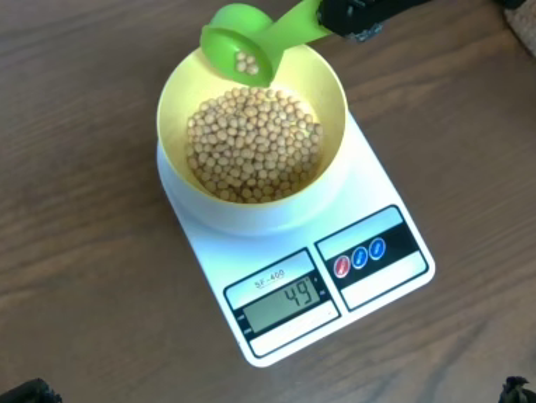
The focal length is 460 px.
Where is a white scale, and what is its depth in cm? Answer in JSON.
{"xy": [300, 280], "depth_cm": 32.4}
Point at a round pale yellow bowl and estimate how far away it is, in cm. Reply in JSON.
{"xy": [307, 77], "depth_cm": 30.9}
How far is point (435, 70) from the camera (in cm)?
38.3
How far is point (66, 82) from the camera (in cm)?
38.3
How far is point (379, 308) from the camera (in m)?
0.338
